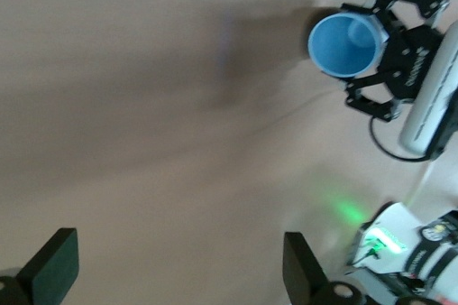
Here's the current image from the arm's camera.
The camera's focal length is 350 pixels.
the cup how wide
About 0.088 m
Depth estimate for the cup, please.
About 0.422 m
